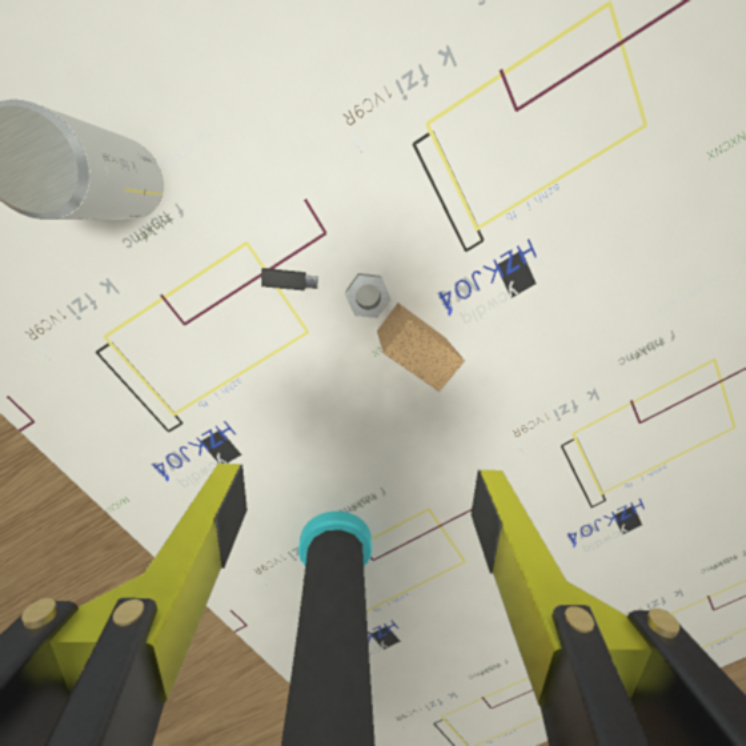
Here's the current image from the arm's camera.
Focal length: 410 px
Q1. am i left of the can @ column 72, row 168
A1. no

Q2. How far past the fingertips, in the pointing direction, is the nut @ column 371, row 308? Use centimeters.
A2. 29.8 centimeters

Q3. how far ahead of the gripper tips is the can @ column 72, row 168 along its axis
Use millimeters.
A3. 184 millimeters

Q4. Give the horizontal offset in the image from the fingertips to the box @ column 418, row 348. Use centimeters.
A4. 4.5 centimeters right

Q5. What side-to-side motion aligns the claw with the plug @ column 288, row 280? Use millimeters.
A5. 74 millimeters left

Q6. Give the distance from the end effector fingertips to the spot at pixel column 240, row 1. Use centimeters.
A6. 39.8 centimeters

